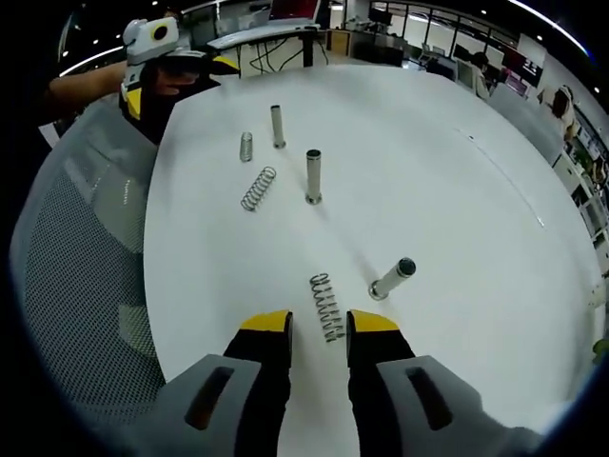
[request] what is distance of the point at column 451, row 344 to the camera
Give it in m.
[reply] 0.119 m
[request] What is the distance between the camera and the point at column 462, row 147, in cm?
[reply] 27.4 cm
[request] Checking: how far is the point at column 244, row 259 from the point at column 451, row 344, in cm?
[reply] 19.6 cm
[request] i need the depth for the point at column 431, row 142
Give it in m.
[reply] 0.268 m
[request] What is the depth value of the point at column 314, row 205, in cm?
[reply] 19.6 cm
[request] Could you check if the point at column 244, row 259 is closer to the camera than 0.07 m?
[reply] Nope
